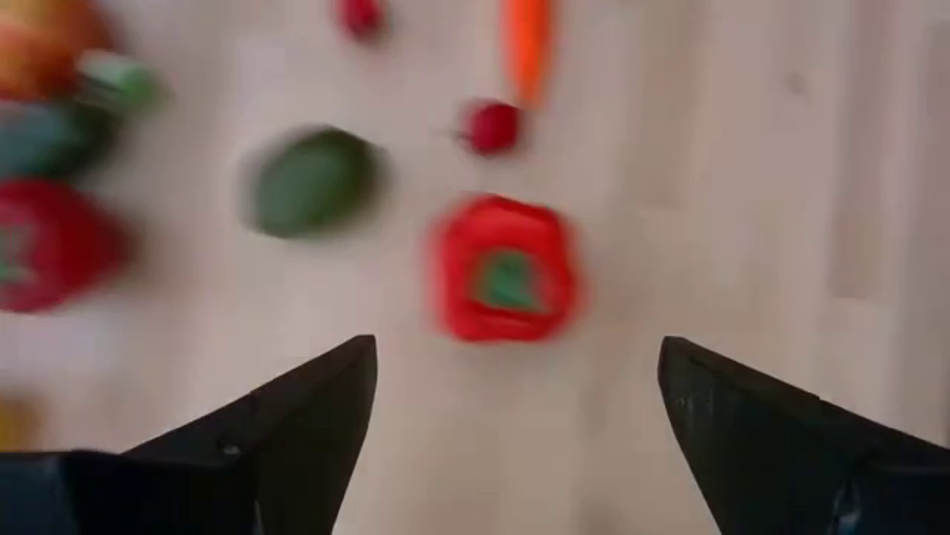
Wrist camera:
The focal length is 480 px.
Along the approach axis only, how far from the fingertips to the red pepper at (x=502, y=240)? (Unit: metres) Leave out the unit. 0.112
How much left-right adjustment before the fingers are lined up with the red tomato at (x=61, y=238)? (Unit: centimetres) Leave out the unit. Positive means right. -21.4
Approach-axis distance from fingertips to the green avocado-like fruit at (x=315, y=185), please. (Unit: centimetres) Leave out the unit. 14.9
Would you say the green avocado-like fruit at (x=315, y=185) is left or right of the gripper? left
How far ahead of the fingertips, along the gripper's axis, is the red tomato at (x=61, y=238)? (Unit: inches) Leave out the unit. 4.9
